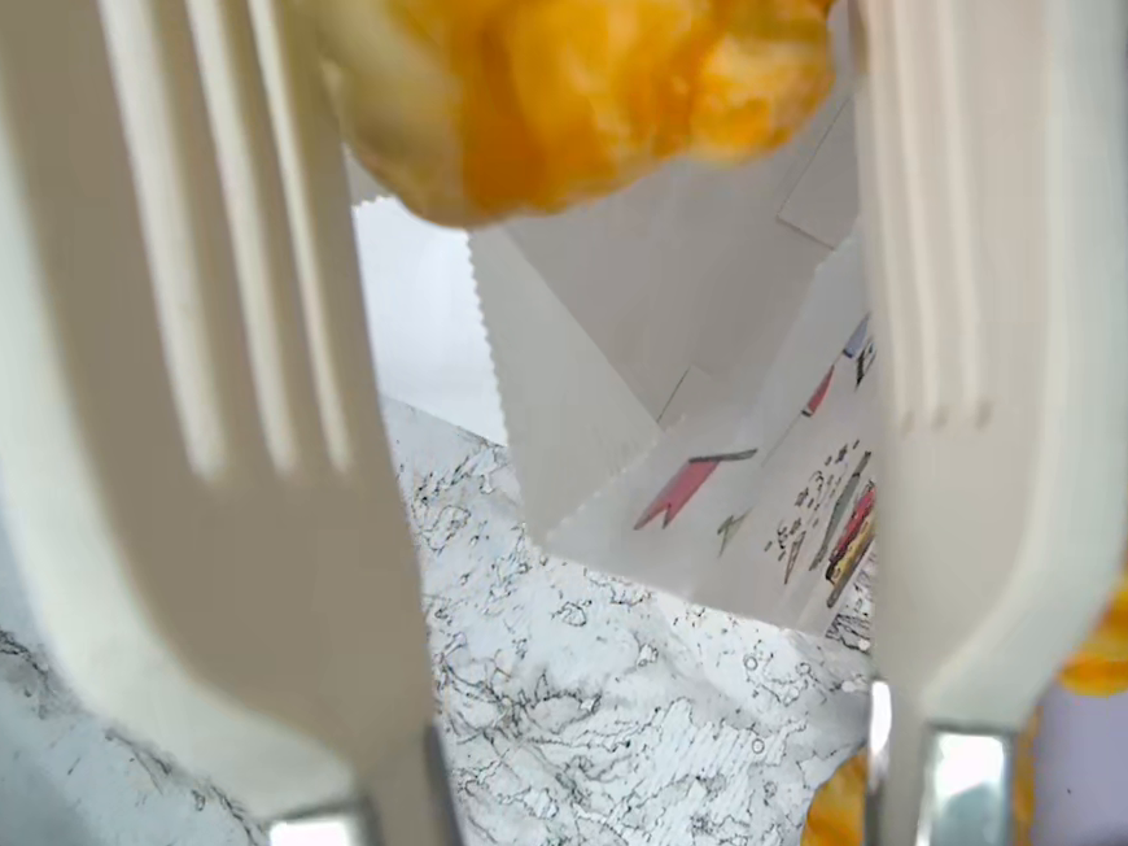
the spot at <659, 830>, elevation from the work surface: 0 cm
